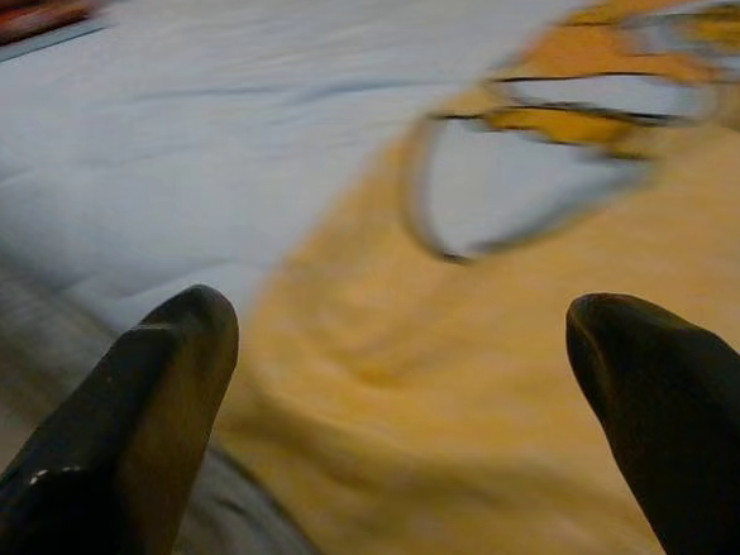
What distance is point (x=429, y=539) from the camera at?
Looks like 191 millimetres.
What is the Euclidean distance between point (x=429, y=539) and point (x=421, y=487)?
They're about 18 millimetres apart.
If I'm looking through this camera, how far away is point (x=349, y=325)?
The camera is 243 millimetres from point (x=349, y=325).
